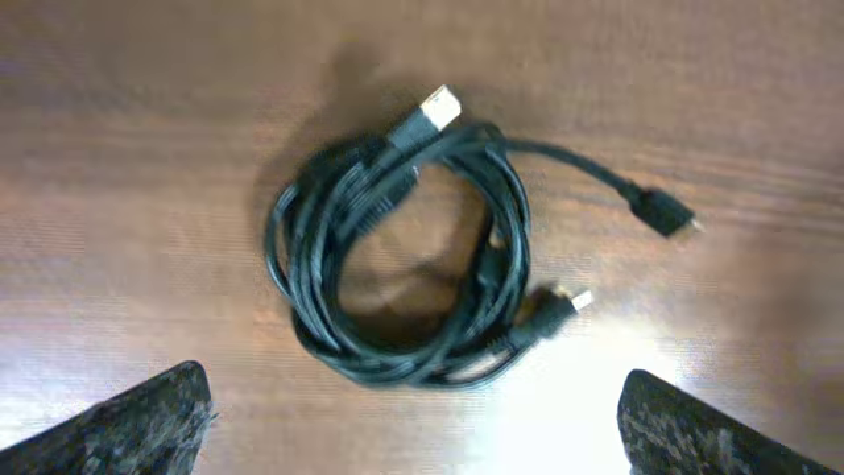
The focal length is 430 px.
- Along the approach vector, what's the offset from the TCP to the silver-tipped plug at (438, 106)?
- 0.132 meters
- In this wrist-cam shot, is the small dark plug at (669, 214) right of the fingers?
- yes
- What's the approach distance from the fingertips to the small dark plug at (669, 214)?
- 0.130 meters
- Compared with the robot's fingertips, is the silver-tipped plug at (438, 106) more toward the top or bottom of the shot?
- top
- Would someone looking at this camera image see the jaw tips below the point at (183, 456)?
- no
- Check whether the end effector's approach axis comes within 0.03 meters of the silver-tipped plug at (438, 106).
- no
